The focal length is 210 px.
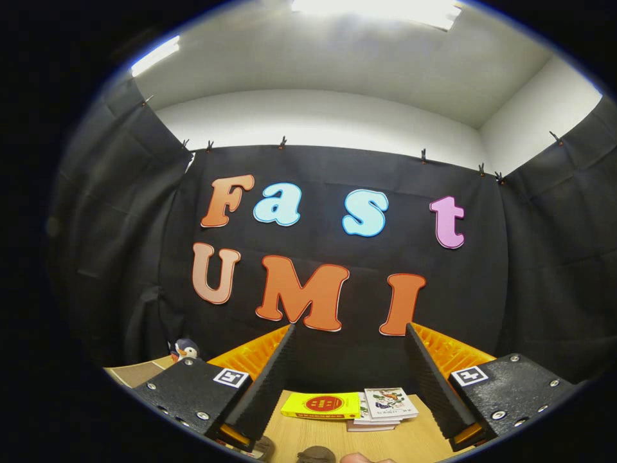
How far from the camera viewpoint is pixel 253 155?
3.974ft

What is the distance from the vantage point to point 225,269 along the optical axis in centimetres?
94.6

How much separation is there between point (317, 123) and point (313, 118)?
0.104 m

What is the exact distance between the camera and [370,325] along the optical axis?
74.0 centimetres

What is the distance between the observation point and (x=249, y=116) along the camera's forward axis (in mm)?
1872

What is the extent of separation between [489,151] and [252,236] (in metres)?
2.605

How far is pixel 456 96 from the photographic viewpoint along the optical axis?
144.4 cm

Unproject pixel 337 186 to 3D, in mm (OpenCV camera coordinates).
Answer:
(135, -252, 992)

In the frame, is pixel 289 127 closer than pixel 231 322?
No

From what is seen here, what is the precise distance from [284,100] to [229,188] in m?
1.598

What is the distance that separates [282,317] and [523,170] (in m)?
1.497

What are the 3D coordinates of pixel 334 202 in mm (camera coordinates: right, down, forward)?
(117, -152, 960)

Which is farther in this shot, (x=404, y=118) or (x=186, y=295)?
(x=404, y=118)

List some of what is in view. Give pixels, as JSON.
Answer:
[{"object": "wooden table", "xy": [386, 444]}, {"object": "small penguin toy", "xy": [184, 350]}, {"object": "yellow book", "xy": [321, 406]}]

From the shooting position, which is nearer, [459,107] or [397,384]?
[397,384]

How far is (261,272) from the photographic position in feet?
2.977

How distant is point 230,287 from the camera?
2.988 ft

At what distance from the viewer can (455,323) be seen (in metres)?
0.658
